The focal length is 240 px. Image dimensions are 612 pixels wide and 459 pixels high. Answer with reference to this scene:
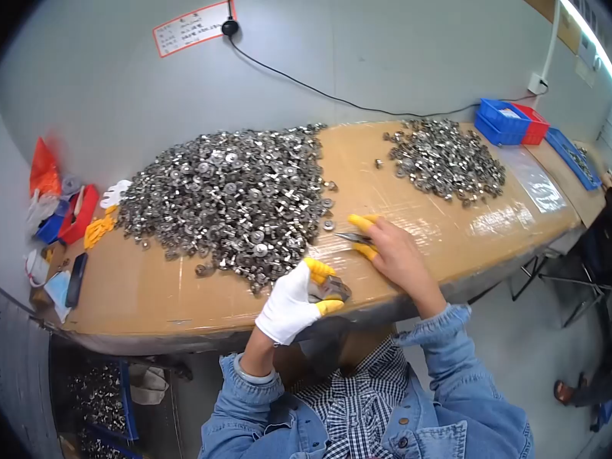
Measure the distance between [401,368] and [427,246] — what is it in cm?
30.2

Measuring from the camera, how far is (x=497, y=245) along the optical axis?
1.180 feet

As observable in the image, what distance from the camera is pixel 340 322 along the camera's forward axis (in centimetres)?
39.3

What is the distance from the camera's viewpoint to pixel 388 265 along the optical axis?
0.339 metres

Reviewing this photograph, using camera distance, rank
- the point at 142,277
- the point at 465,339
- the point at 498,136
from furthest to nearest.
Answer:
the point at 498,136
the point at 142,277
the point at 465,339

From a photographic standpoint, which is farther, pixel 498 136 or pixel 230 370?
pixel 498 136

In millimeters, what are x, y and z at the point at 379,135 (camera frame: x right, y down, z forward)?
(199, -259, 591)

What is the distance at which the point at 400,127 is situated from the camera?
60.1 centimetres

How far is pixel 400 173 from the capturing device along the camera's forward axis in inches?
19.07

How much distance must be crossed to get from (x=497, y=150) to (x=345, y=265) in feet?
2.171

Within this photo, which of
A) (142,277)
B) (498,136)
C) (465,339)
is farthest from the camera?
(498,136)

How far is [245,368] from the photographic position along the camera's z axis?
30.7cm

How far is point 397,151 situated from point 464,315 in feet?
1.326

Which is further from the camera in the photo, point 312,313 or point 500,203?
point 500,203

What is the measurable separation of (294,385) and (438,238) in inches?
17.62

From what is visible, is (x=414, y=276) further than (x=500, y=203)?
No

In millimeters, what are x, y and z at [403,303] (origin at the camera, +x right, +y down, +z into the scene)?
(172, 132, 377)

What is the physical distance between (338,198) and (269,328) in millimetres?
288

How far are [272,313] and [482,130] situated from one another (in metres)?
0.830

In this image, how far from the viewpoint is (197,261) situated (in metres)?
0.410

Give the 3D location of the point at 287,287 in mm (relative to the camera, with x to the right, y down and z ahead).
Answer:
(-25, 78, 310)

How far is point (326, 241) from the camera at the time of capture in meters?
0.418

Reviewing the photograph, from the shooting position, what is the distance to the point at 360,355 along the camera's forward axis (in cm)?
59.1
